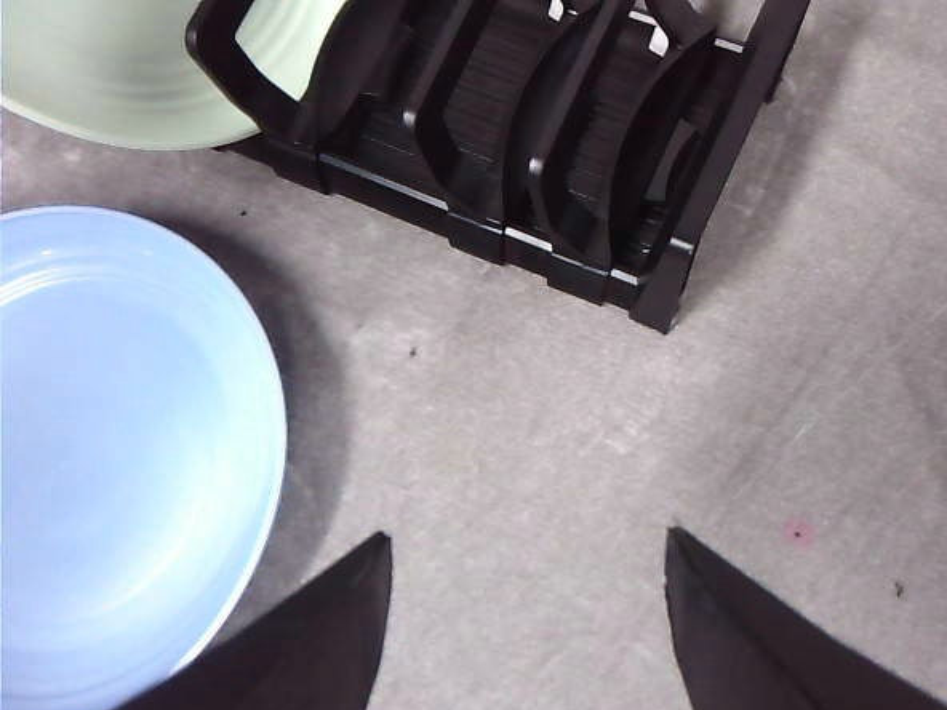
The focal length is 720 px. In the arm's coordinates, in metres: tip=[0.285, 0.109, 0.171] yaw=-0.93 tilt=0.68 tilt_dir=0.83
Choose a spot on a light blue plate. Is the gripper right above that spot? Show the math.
Light blue plate: pixel (144, 406)
Going straight down, the gripper lands at: (583, 580)
Gap right in the image: about -0.172 m
Gap up in the image: about 0.065 m
Image right, in the arm's axes = (cos(yaw), sin(yaw)) = (cos(-0.93), sin(-0.93)) = (0.598, -0.802)
Image up, in the arm's axes = (-sin(yaw), cos(yaw)) = (0.802, 0.598)
Move = gap right * image right + gap up * image up = -0.172 * (0.598, -0.802) + 0.065 * (0.802, 0.598) = (-0.051, 0.177) m
New position = tip + move = (0.285, 0.109) + (-0.051, 0.177) = (0.234, 0.286) m
Length of the move = sqrt((-0.051)^2 + 0.177^2) = 0.184 m
Lined up (within 0.02 m)? 0.184 >= 0.02, so no
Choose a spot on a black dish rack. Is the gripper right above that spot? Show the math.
Black dish rack: pixel (560, 136)
Going straight down, the gripper lands at: (583, 580)
Gap right in the image: about 0.000 m
Gap up in the image: about 0.127 m
Image right, in the arm's axes = (cos(yaw), sin(yaw)) = (cos(-0.93), sin(-0.93)) = (0.598, -0.802)
Image up, in the arm's axes = (-sin(yaw), cos(yaw)) = (0.802, 0.598)
Move = gap right * image right + gap up * image up = 0.000 * (0.598, -0.802) + 0.127 * (0.802, 0.598) = (0.102, 0.076) m
New position = tip + move = (0.285, 0.109) + (0.102, 0.076) = (0.387, 0.185) m
Length of the move = sqrt(0.102^2 + 0.076^2) = 0.127 m
Lined up (within 0.02 m)? 0.127 >= 0.02, so no
